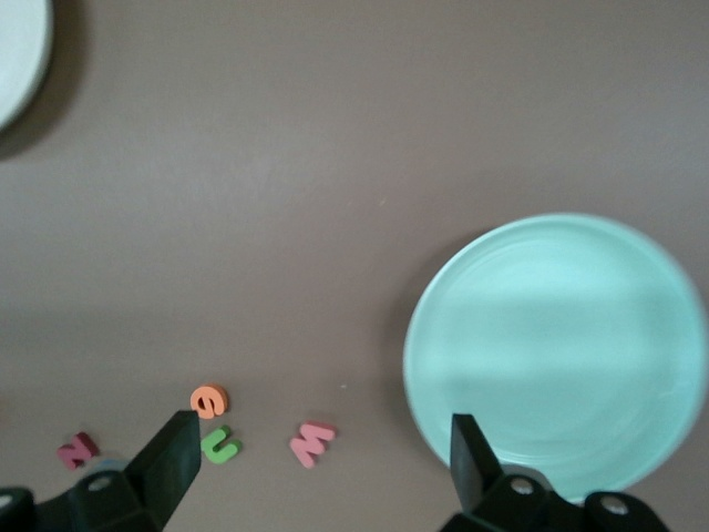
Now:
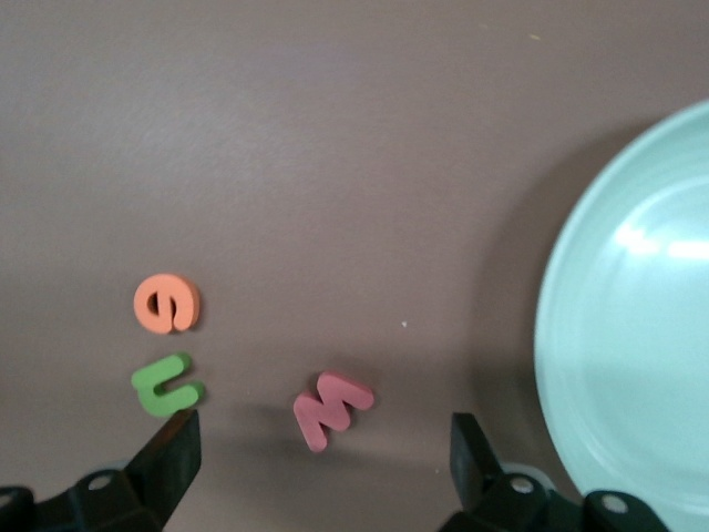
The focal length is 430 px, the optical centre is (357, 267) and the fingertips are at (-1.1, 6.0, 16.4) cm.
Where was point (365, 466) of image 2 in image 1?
[339, 472]
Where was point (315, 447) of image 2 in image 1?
[307, 466]
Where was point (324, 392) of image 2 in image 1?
[305, 434]
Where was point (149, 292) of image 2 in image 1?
[197, 397]
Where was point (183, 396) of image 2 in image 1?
[229, 449]
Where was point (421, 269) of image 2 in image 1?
[347, 352]
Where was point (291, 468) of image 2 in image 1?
[295, 481]
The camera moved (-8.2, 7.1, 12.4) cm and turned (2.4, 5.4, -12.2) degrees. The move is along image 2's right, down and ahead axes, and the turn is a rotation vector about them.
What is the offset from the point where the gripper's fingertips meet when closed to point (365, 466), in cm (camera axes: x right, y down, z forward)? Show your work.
In image 1: (339, 472)
Lens distortion: small
With the camera's turn undone = (339, 472) rotated by (-2.4, -5.4, 12.2) degrees = (251, 484)
Parallax in x = 251 - 365 = -114 px
Pixels from centre = 251 - 357 = -106 px
Depth = (focal length * move right - pixels from centre * move ahead) / parallax = (430 * (-8.2) - (-106) * 12.4) / (-114) = (-3526 - (-1314.4)) / (-114) = -2211.6 / (-114) = 19.4 cm
Right of the camera = (x - centre x) * depth / focal length = (365 - 357) * 19.4 / 430 = 0.4 cm
Down from the camera = (y - centre y) * depth / focal length = (466 - 267) * 19.4 / 430 = 9.0 cm
From the fingertips = (right, down, depth) - fingertips = (0.4, 9.0, 19.4) - (-1.1, 6.0, 16.4) = (1.5, 3.0, 3.0) cm
Between the fingers? no
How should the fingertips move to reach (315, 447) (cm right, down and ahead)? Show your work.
In image 1: (307, 466)
Lens distortion: small
With the camera's turn undone = (307, 466) rotated by (-2.4, -5.4, 12.2) degrees = (219, 472)
Parallax in x = 219 - 315 = -96 px
Pixels from centre = 219 - 357 = -138 px
Depth = (focal length * move right - pixels from centre * move ahead) / parallax = (430 * (-8.2) - (-138) * 12.4) / (-96) = (-3526 - (-1711.2)) / (-96) = -1814.8 / (-96) = 18.9 cm
Right of the camera = (x - centre x) * depth / focal length = (315 - 357) * 18.9 / 430 = -1.8 cm
Down from the camera = (y - centre y) * depth / focal length = (447 - 267) * 18.9 / 430 = 7.9 cm
From the fingertips = (right, down, depth) - fingertips = (-1.8, 7.9, 18.9) - (-1.1, 6.0, 16.4) = (-0.7, 1.9, 2.5) cm
Between the fingers? no
